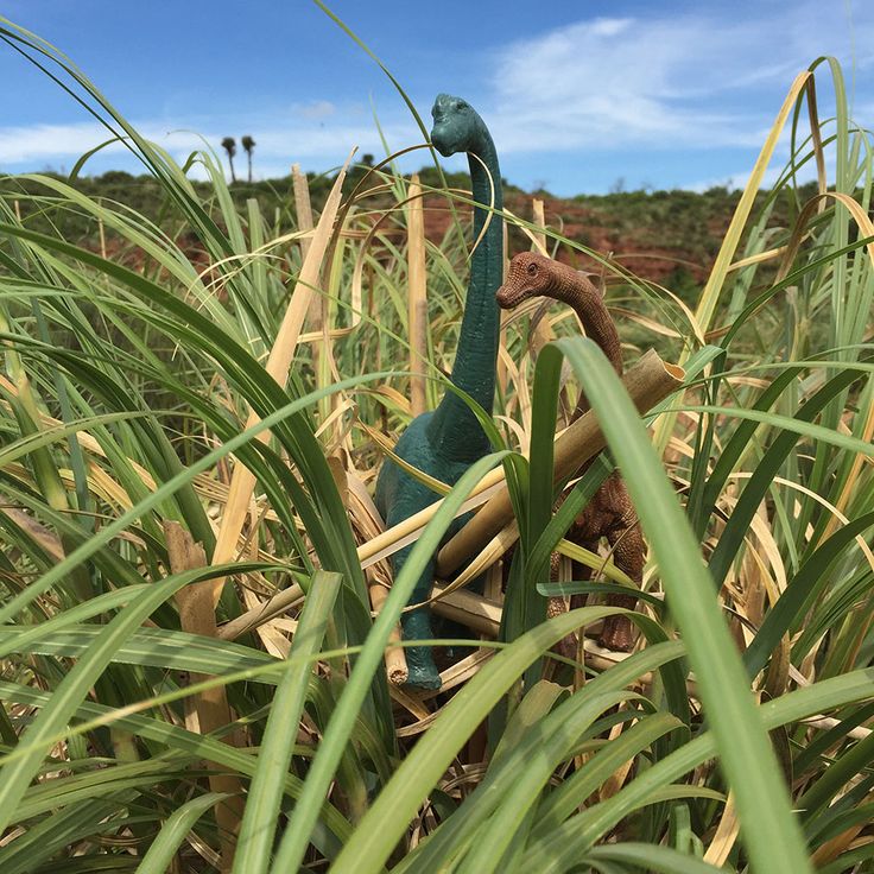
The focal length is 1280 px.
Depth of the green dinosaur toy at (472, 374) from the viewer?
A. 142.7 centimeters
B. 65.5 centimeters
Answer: B.
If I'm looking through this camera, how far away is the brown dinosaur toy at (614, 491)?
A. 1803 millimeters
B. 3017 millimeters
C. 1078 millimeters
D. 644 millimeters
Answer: D.
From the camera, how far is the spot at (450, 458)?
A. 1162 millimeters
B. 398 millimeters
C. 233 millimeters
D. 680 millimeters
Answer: D.
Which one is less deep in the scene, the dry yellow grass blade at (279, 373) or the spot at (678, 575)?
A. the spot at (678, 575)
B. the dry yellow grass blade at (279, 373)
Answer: A.
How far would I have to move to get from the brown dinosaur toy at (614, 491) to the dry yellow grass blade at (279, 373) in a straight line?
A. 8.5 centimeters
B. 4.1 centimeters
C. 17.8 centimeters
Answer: C.
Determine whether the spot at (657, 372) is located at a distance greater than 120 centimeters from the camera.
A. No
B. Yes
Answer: A.
